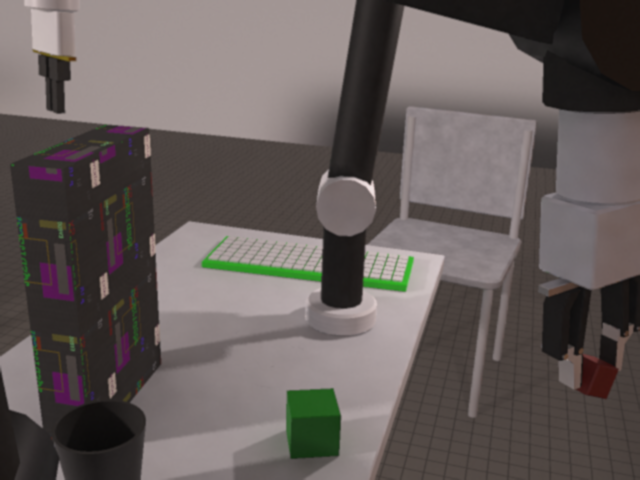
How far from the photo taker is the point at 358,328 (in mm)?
1049

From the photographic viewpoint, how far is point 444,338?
8.825 ft

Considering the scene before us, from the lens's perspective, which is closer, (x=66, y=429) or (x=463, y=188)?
(x=66, y=429)

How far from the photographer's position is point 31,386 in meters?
0.90

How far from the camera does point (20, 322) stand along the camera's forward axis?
269.7 centimetres

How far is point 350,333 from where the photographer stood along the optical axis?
3.437 ft

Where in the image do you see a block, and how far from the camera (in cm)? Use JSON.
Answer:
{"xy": [597, 377], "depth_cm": 54.0}

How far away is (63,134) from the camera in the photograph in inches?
216.21

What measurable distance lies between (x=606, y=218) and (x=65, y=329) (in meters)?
0.53

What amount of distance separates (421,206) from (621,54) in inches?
147.72

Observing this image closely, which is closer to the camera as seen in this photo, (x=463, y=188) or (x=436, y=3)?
(x=436, y=3)

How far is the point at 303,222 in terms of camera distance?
3828 millimetres

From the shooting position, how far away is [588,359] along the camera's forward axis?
546 millimetres

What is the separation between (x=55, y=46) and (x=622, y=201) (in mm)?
749

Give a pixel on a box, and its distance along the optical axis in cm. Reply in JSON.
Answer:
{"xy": [89, 267], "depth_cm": 74.4}

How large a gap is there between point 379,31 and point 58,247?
47.5 cm

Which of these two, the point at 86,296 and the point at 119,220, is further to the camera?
the point at 119,220

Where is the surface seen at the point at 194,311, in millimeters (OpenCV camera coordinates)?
(-192, 110, 1110)

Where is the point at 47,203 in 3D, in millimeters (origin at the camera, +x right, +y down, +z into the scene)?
(-261, -35, 693)
